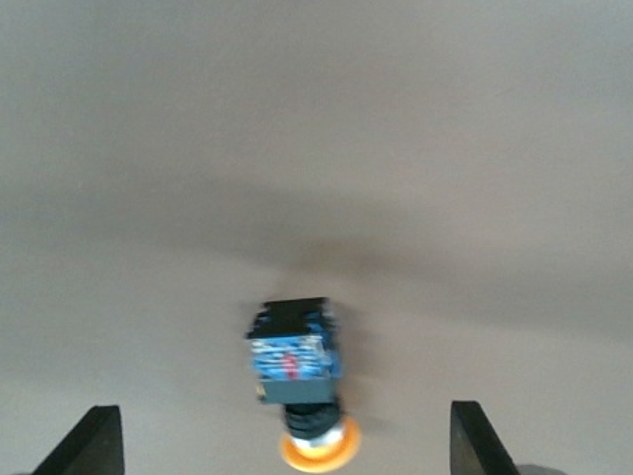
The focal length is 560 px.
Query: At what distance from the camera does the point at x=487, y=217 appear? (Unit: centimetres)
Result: 22.8 centimetres
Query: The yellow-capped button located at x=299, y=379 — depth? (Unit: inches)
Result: 9.9 inches
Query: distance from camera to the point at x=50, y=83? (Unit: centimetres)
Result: 23.6 centimetres
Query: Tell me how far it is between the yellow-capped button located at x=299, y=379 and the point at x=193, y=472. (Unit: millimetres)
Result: 137 millimetres
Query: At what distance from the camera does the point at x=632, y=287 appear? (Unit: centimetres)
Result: 23.0 centimetres
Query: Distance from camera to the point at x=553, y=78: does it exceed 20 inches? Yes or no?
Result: No
